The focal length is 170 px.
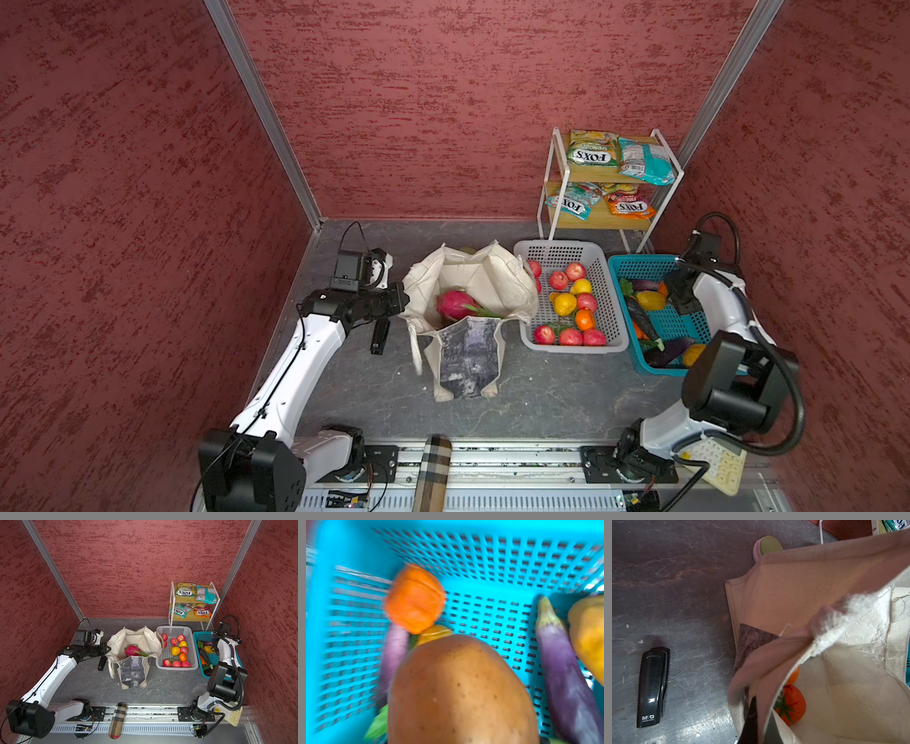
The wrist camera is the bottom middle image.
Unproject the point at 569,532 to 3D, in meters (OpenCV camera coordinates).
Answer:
(0.072, -0.059, 0.102)

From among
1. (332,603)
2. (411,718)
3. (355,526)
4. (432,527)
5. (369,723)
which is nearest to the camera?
(411,718)

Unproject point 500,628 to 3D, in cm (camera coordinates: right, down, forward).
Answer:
(5.7, -0.5, 21.4)

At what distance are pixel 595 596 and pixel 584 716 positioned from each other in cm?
10.5

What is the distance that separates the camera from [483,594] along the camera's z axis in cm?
21.7

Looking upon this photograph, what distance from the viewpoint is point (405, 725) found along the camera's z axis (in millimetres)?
68

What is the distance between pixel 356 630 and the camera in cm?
20.2

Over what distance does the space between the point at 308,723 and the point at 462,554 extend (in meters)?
0.223

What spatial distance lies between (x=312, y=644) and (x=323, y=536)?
97 millimetres

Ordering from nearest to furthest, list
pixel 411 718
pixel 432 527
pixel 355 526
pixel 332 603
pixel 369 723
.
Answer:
pixel 411 718 → pixel 432 527 → pixel 355 526 → pixel 332 603 → pixel 369 723

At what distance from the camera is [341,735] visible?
21.0 centimetres

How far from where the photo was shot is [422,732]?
2.55 inches

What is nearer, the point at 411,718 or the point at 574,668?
the point at 411,718

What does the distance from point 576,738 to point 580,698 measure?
0.033 meters

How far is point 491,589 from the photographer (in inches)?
8.38

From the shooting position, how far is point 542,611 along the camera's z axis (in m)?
0.185

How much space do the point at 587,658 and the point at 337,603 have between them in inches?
9.86

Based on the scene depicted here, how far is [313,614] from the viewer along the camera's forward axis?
16.9 cm

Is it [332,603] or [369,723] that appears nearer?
[332,603]

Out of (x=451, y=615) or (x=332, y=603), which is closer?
(x=332, y=603)

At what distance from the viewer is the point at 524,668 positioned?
0.207 m

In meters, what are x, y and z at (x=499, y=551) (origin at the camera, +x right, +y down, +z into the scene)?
(0.039, -0.066, 0.145)

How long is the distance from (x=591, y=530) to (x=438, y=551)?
0.404 ft
